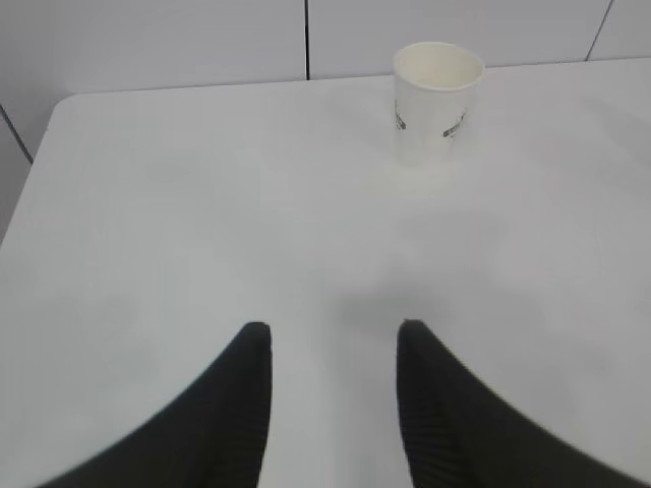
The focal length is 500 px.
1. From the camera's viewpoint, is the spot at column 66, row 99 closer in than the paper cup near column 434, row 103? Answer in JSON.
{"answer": false}
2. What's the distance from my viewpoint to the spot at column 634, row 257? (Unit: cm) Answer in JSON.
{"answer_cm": 41.4}
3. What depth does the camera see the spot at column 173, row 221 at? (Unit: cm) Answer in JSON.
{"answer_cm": 44.0}
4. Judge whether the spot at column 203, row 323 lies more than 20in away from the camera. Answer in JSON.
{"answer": false}
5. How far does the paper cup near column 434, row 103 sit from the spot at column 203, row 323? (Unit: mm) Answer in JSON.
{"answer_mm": 259}
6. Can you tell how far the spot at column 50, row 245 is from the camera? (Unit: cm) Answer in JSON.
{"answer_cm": 42.1}
